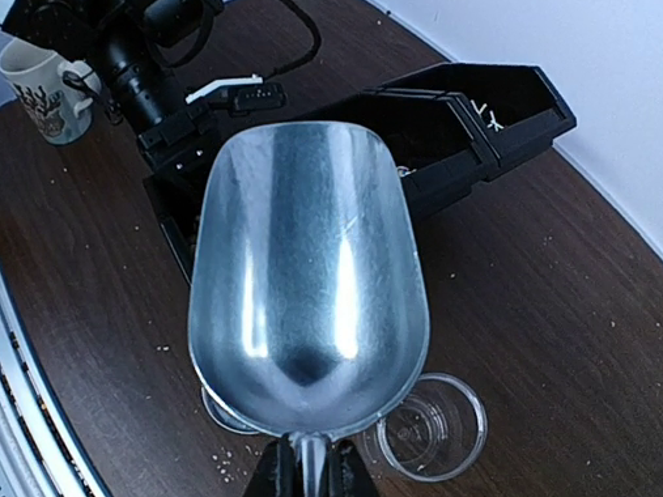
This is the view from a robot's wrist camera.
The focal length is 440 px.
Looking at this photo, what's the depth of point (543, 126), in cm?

34.7 cm

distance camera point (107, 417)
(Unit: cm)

36.4 cm

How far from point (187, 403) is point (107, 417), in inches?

3.2 in

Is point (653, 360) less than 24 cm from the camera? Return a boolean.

False

